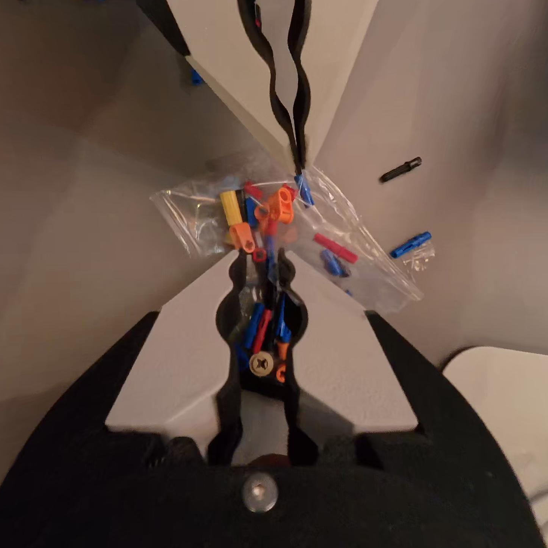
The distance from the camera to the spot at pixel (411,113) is 7 in.
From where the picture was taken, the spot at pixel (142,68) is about 7 in away.
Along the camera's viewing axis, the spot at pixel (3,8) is 6 in out.
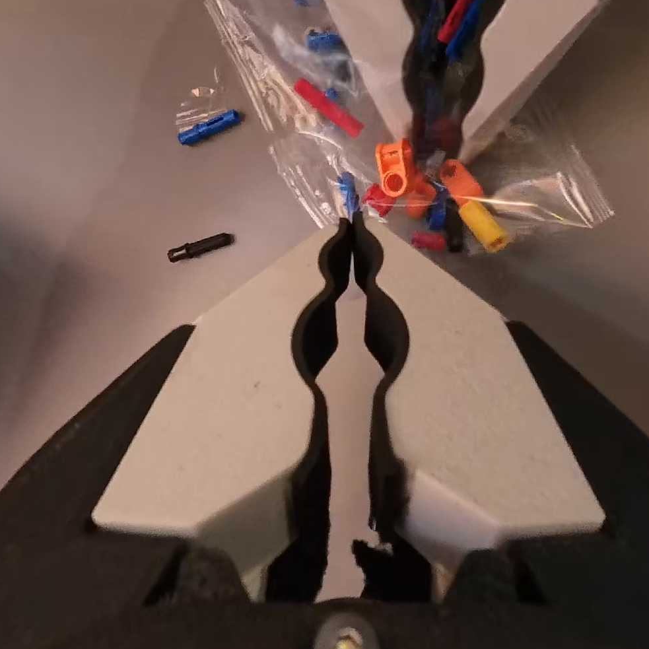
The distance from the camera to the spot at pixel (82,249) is 8 in.
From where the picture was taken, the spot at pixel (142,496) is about 3 in away.
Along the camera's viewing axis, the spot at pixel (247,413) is 3 in out.
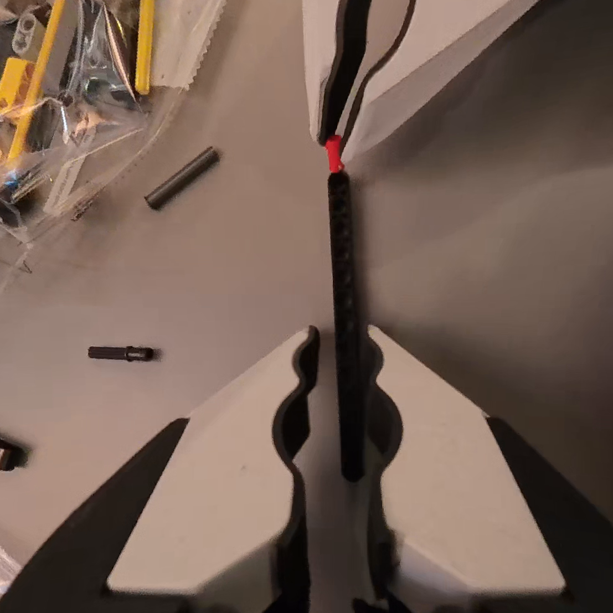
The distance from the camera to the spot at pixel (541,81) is 6 in.
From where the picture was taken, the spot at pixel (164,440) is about 3 in away.
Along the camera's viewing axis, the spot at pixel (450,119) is 6 in out.
